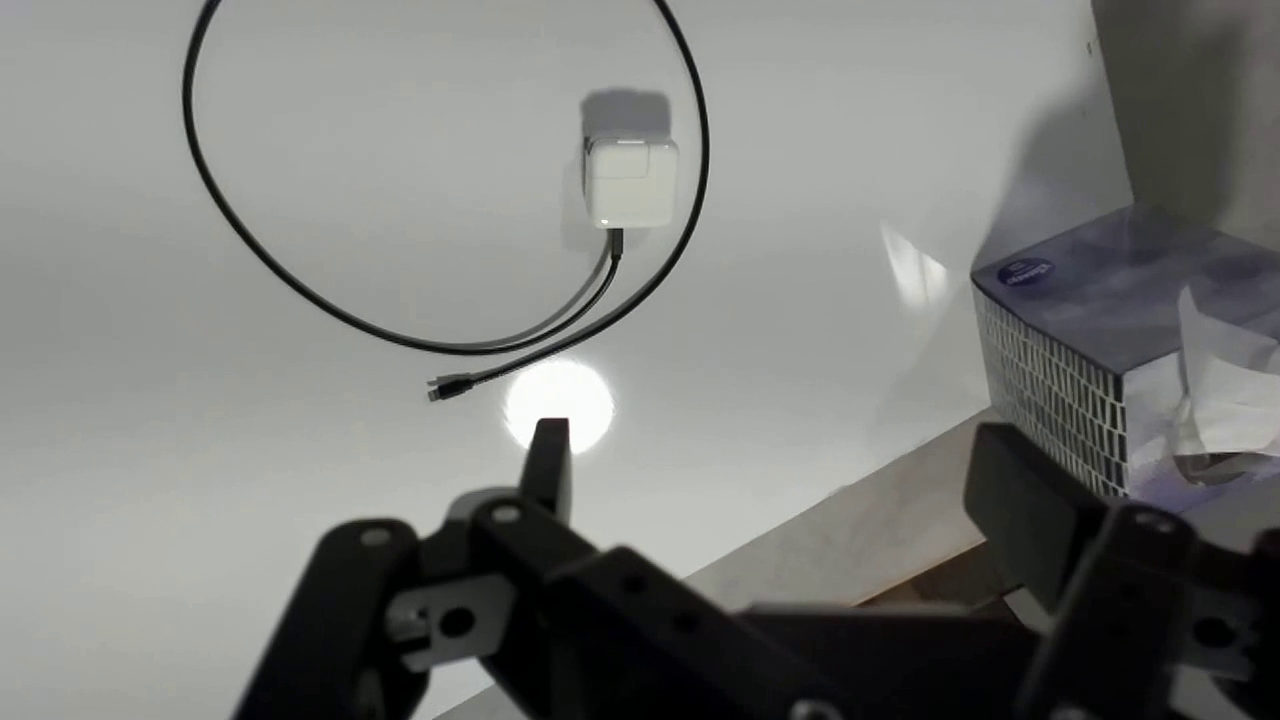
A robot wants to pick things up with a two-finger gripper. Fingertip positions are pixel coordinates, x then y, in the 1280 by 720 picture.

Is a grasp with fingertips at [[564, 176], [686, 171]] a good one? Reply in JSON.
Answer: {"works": true}

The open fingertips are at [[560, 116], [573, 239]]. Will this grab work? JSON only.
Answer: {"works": false, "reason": "slips"}

